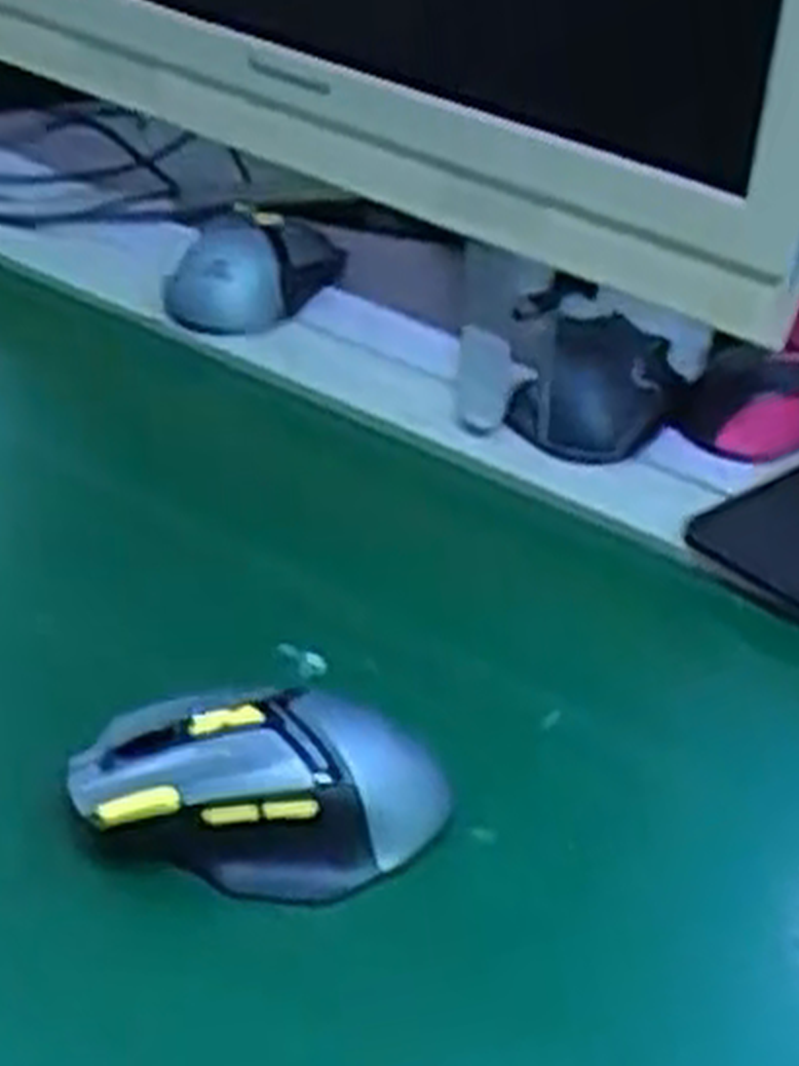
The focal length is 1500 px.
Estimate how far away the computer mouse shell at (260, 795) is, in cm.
48.6
